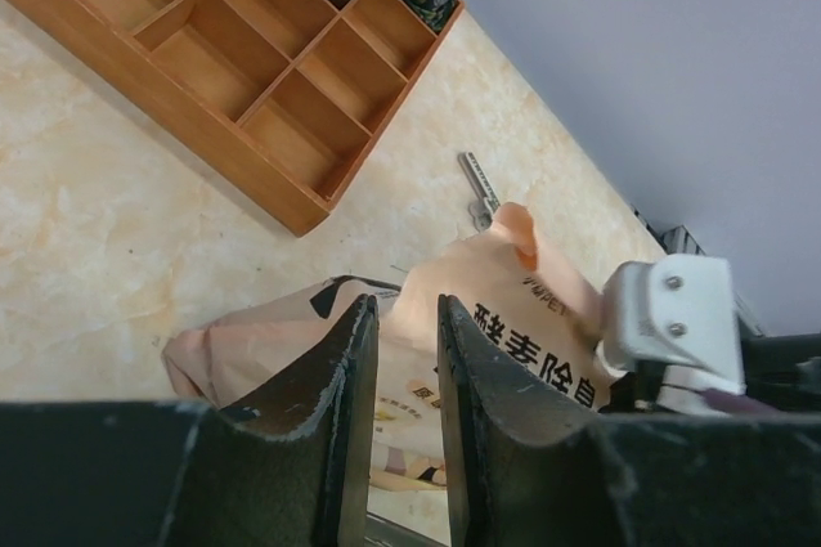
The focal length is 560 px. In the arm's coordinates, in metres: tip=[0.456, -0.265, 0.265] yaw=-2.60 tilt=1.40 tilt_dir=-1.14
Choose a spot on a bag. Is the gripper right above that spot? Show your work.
Bag: at (528, 296)
Going straight down, the gripper lands at: (187, 434)
Gap right in the image ≈ 0.097 m
Gap up in the image ≈ 0.043 m
Image right, in the arm's axes = (cos(yaw), sin(yaw)) = (cos(-2.60), sin(-2.60)) = (-0.857, -0.516)
Image up, in the arm's axes = (-sin(yaw), cos(yaw)) = (0.516, -0.857)
Move = gap right · image right + gap up · image up = 0.097 · (-0.857, -0.516) + 0.043 · (0.516, -0.857) = (-0.061, -0.087) m
Target = tip + move = (0.456, -0.265) + (-0.061, -0.087) = (0.395, -0.352) m
Length of the move = √((-0.061)² + (-0.087)²) = 0.106 m
Lined up (within 0.02 m)? 0.106 ≥ 0.02, so no
